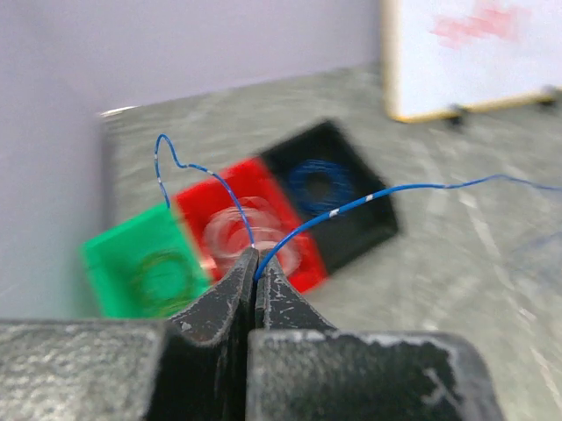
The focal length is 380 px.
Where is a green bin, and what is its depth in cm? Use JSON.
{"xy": [148, 278], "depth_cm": 51.7}
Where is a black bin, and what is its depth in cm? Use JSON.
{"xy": [324, 175], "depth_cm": 56.1}
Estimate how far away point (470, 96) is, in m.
0.562
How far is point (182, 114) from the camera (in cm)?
63.5
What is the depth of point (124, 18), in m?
0.521
